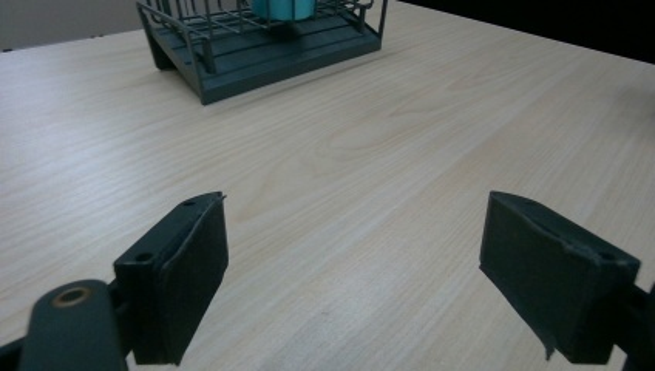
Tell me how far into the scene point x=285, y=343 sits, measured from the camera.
About 131 mm.

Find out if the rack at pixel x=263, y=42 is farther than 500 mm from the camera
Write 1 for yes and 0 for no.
0

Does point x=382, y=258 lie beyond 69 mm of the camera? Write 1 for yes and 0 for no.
1

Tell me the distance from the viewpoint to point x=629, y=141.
About 268 mm.

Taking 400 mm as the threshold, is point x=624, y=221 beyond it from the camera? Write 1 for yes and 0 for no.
0

